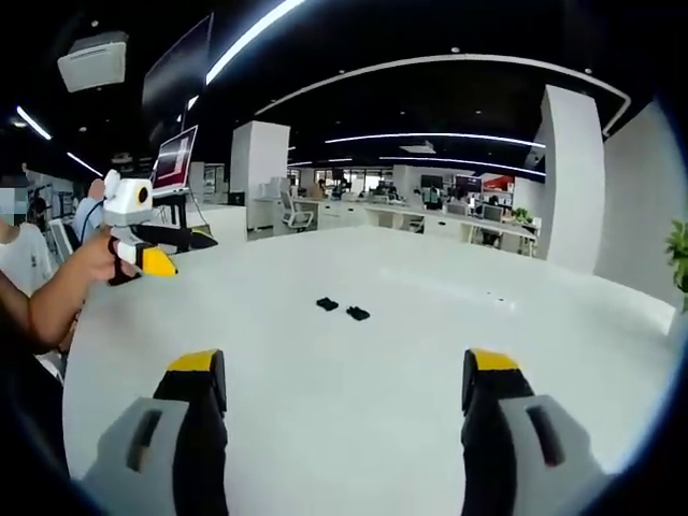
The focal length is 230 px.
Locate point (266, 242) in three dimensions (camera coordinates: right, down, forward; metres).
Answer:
(-0.239, -0.050, 0.684)

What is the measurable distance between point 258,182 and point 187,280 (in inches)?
184.04

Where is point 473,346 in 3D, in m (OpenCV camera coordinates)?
(0.156, 0.106, 0.228)

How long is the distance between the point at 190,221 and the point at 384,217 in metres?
2.269

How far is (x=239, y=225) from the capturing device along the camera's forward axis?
2.009m

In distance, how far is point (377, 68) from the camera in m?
2.082

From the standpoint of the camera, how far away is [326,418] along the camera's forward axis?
0.470 feet

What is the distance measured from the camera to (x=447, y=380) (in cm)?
18.1

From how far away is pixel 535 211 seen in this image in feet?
11.871

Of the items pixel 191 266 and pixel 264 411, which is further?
pixel 191 266

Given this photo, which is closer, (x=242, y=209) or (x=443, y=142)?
(x=242, y=209)

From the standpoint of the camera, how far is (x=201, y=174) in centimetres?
452.5

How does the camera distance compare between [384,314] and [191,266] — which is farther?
[191,266]

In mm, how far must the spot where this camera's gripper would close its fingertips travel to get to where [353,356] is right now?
102

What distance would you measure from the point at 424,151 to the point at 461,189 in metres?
1.375

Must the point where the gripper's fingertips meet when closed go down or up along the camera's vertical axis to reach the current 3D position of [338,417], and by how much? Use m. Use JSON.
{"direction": "down", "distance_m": 0.067}

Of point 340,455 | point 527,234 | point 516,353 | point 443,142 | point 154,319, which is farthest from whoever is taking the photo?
point 443,142

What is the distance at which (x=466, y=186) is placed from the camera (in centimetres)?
347.1

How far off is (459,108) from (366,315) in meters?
3.677

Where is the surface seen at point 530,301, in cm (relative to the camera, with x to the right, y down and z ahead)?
(37.1, 8.5, 33.5)

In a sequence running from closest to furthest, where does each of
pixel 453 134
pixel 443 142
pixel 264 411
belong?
pixel 264 411, pixel 453 134, pixel 443 142

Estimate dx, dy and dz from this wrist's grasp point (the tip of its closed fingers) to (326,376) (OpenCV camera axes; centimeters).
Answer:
(-2.7, 5.3, 6.2)

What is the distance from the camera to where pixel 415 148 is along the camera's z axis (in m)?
4.237

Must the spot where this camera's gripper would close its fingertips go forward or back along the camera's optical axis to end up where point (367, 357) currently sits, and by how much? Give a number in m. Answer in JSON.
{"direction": "forward", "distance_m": 0.092}

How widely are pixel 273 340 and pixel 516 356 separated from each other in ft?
0.951

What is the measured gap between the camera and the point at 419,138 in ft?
13.481

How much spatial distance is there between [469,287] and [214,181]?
19.247 feet
